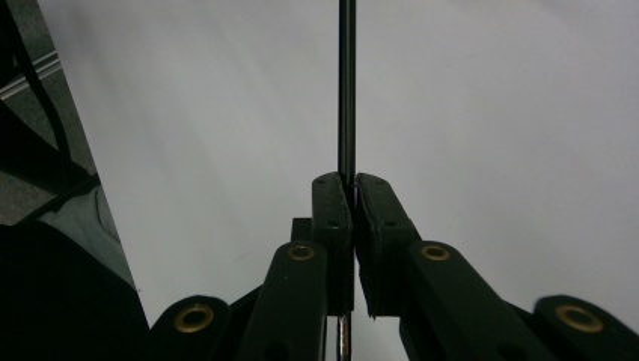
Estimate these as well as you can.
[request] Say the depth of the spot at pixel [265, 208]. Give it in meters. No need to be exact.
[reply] approx. 0.22 m
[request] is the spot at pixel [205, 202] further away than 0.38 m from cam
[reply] no
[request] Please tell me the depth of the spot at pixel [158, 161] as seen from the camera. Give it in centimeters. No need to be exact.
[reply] approx. 24 cm
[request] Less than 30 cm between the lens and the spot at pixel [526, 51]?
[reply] yes
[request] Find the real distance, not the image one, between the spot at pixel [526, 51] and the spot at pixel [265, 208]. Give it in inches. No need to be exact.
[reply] approx. 8 in
